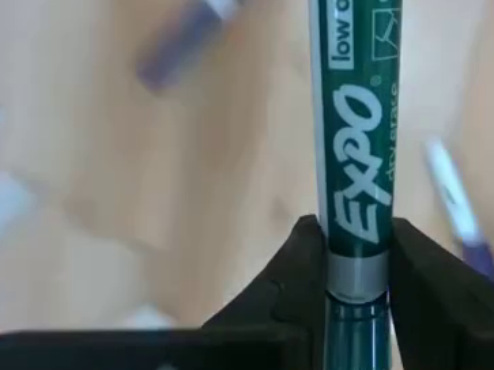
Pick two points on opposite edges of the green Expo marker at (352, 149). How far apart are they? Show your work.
Physical size ≈ 1.5 cm
Endpoints: (316, 149), (395, 149)
Size in pixels = 395 - 316 = 79 px
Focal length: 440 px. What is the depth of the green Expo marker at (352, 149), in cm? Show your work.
Distance = focal length * physical size / size in pixels = 440 * 1.5 / 79 = 8.4 cm
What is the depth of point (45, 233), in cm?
21.3
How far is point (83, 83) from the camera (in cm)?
20.3
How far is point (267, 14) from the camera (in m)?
0.20
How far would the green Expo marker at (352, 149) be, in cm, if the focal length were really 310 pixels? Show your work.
Distance = focal length * physical size / size in pixels = 310 * 1.5 / 79 = 5.9 cm
